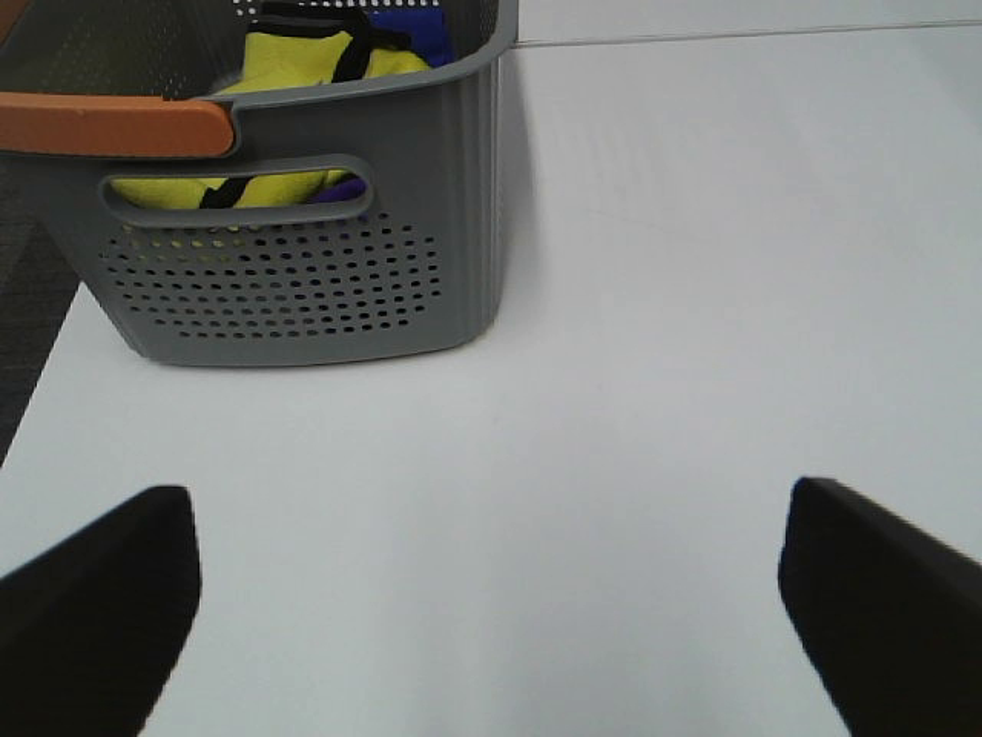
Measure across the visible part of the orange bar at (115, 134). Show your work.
True span ≈ 2.3 cm
Edges: (115, 157), (117, 97)
Apparent span = √((117 − 115)² + (157 − 97)²) = 60 px
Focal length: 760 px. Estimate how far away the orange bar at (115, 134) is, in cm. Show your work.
Depth = focal length × true span ÷ apparent span = 760 × 2.3 ÷ 60 = 29.1 cm
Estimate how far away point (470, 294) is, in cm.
40.4
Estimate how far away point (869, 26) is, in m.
0.64
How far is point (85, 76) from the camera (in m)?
0.43
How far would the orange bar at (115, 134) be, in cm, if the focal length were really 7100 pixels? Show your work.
Depth = focal length × true span ÷ apparent span = 7100 × 2.3 ÷ 60 = 272.2 cm
